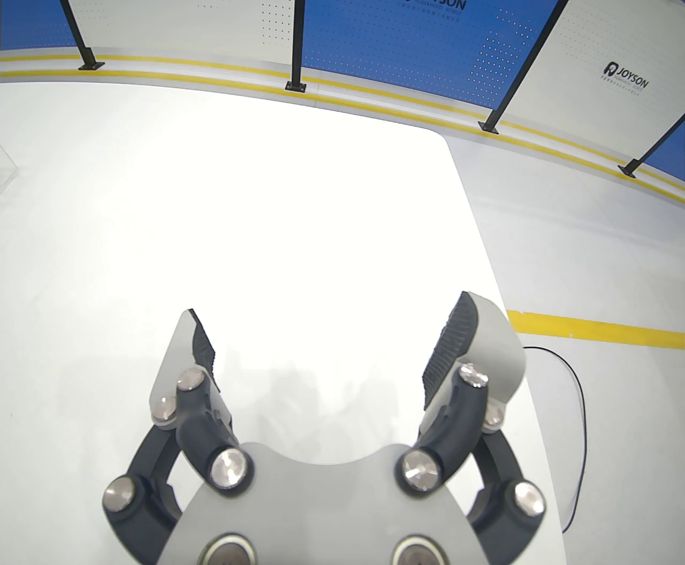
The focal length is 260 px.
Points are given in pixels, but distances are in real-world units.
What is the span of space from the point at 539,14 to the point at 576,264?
1.492 metres

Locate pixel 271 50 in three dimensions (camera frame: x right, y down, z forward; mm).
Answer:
(-424, -1442, 1559)

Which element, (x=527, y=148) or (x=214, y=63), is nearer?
(x=214, y=63)

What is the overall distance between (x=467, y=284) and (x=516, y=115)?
92.32 inches

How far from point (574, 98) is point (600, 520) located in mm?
2461

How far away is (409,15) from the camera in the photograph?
1.443 metres

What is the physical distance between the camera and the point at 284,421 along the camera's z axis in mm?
169

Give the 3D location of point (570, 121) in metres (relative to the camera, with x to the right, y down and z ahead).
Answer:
(1.772, -1.196, 1.820)

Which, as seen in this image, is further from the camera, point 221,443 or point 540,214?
point 540,214

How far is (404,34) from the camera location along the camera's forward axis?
5.000 feet

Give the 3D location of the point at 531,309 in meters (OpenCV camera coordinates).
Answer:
(0.891, 0.148, 1.166)

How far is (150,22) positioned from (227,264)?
2.220m

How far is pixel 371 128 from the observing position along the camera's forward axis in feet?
1.341

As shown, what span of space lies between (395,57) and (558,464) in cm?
230.4

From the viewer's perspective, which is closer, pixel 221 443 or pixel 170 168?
pixel 221 443

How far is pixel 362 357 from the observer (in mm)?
201

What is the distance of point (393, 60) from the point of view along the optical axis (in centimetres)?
164.8

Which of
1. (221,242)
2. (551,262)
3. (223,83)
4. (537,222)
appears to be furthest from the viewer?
(223,83)

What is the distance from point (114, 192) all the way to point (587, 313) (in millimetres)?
1759

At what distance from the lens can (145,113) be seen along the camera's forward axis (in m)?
0.350

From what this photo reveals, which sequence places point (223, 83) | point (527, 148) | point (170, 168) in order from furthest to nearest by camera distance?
point (527, 148) > point (223, 83) > point (170, 168)

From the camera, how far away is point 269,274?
0.761 ft

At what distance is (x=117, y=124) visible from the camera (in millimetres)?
327
